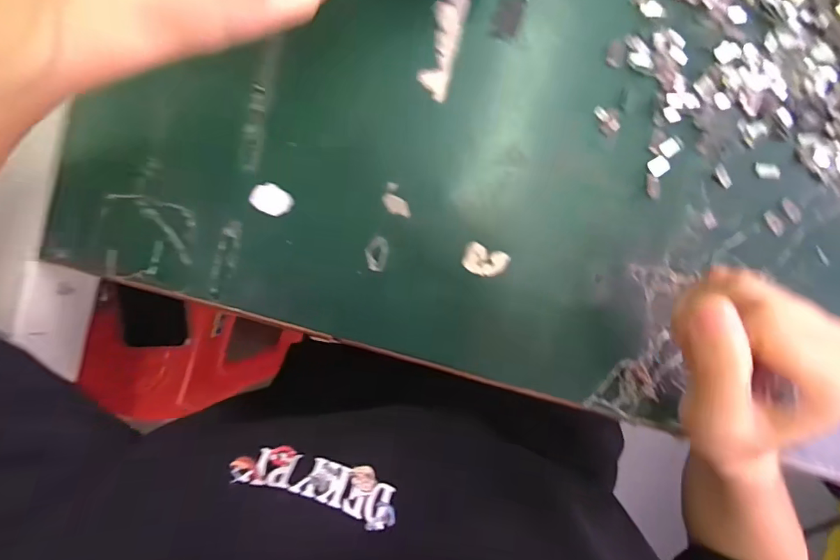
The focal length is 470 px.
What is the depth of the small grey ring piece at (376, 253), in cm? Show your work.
Edges: (377, 235), (377, 272)
Real span ≈ 2.3 cm
Span in the image = 272 − 235 = 37 px
Depth = focal length × real span ÷ span in the image = 470 × 2.3 ÷ 37 = 29.2 cm
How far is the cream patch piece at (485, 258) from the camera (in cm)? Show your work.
Edges: (463, 252), (507, 268)
Real span ≈ 2.9 cm
Span in the image = √((507 − 463)² + (268 − 252)²) = 47 px
Depth = focal length × real span ÷ span in the image = 470 × 2.9 ÷ 47 = 29.0 cm
